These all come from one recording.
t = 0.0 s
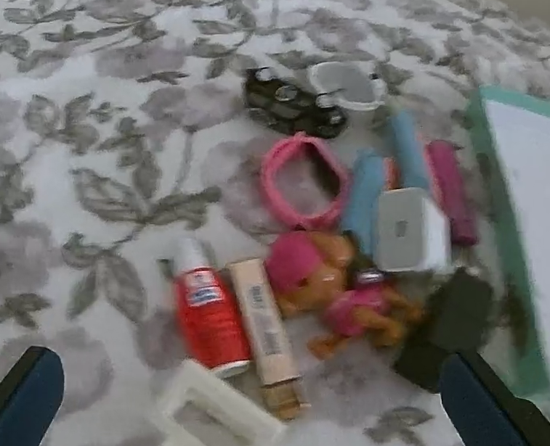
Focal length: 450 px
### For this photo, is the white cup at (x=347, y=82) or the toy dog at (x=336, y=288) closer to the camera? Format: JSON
{"result": "toy dog"}

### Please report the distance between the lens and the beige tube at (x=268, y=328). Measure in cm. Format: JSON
{"result_cm": 20.2}

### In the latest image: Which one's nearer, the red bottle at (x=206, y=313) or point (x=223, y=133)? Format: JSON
{"result": "red bottle at (x=206, y=313)"}

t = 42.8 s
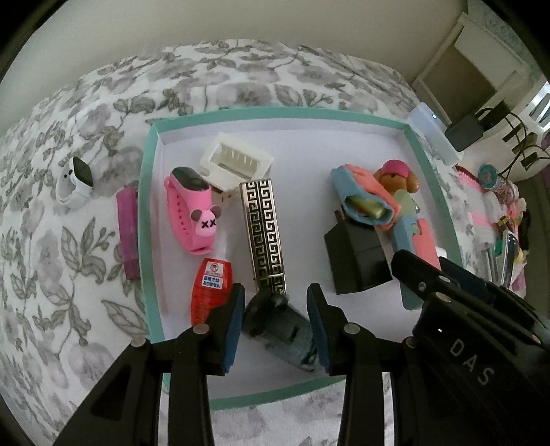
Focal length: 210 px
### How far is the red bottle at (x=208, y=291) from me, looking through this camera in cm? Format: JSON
{"result_cm": 12.9}

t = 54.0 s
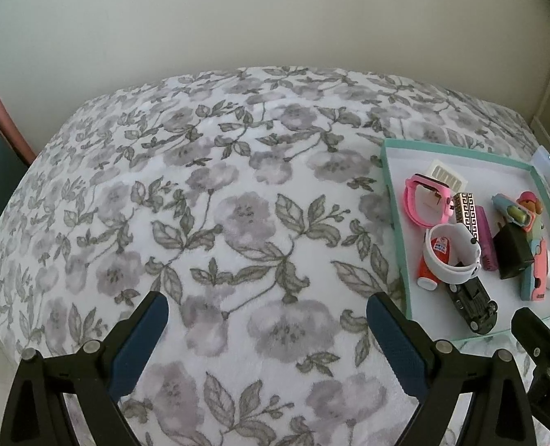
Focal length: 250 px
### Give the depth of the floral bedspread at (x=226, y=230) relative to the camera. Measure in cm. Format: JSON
{"result_cm": 26.2}

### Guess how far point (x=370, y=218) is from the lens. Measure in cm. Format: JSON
{"result_cm": 25.2}

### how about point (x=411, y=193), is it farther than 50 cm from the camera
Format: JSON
{"result": false}

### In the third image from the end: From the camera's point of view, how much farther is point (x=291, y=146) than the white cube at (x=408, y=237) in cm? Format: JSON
{"result_cm": 5.7}

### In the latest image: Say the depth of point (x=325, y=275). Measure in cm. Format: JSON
{"result_cm": 22.6}

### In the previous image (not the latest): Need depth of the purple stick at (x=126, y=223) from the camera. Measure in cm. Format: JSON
{"result_cm": 14.4}

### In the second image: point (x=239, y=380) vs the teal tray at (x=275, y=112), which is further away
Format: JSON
{"result": "teal tray at (x=275, y=112)"}

